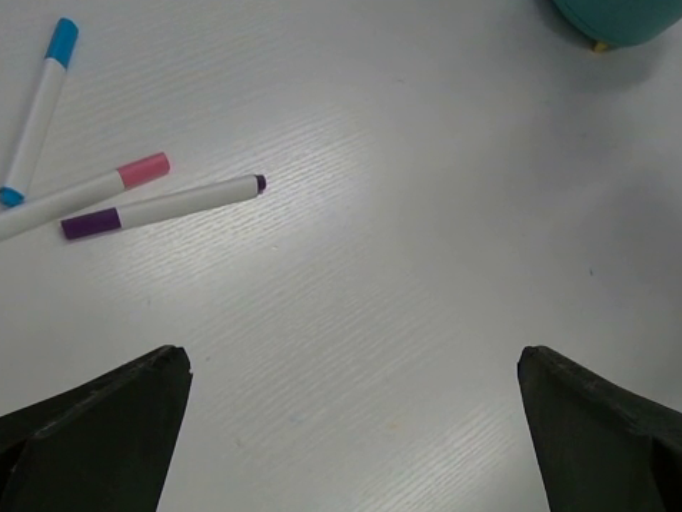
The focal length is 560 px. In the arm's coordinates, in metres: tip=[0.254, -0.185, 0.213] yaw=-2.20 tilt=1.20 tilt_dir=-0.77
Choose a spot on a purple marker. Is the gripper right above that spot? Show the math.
Purple marker: pixel (245, 188)
Going straight down, the gripper lands at: (249, 414)
Error right in the picture ≈ -0.013 m
Error up in the picture ≈ 0.139 m
Picture right, in the arm's axes = (cos(yaw), sin(yaw)) = (cos(-2.20), sin(-2.20)) = (-0.589, -0.808)
Picture up, in the arm's axes = (-sin(yaw), cos(yaw)) = (0.808, -0.589)
Move = error right · picture right + error up · picture up = -0.013 · (-0.589, -0.808) + 0.139 · (0.808, -0.589) = (0.120, -0.071) m
New position = tip + move = (0.254, -0.185) + (0.120, -0.071) = (0.374, -0.256) m
Distance to move = √(0.120² + (-0.071)²) = 0.139 m
Lined up (within 0.02 m)? 0.139 ≥ 0.02, so no
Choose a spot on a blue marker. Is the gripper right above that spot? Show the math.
Blue marker: pixel (13, 190)
Going straight down, the gripper lands at: (249, 414)
Error right in the picture ≈ -0.137 m
Error up in the picture ≈ 0.115 m
Picture right, in the arm's axes = (cos(yaw), sin(yaw)) = (cos(-2.20), sin(-2.20)) = (-0.589, -0.808)
Picture up, in the arm's axes = (-sin(yaw), cos(yaw)) = (0.808, -0.589)
Move = error right · picture right + error up · picture up = -0.137 · (-0.589, -0.808) + 0.115 · (0.808, -0.589) = (0.174, 0.043) m
New position = tip + move = (0.254, -0.185) + (0.174, 0.043) = (0.428, -0.142) m
Distance to move = √(0.174² + 0.043²) = 0.179 m
Lined up (within 0.02 m)? 0.179 ≥ 0.02, so no
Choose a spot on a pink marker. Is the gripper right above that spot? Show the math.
Pink marker: pixel (42, 209)
Going straight down, the gripper lands at: (249, 414)
Error right in the picture ≈ -0.122 m
Error up in the picture ≈ 0.107 m
Picture right, in the arm's axes = (cos(yaw), sin(yaw)) = (cos(-2.20), sin(-2.20)) = (-0.589, -0.808)
Picture up, in the arm's axes = (-sin(yaw), cos(yaw)) = (0.808, -0.589)
Move = error right · picture right + error up · picture up = -0.122 · (-0.589, -0.808) + 0.107 · (0.808, -0.589) = (0.158, 0.036) m
New position = tip + move = (0.254, -0.185) + (0.158, 0.036) = (0.412, -0.149) m
Distance to move = √(0.158² + 0.036²) = 0.162 m
Lined up (within 0.02 m)? 0.162 ≥ 0.02, so no
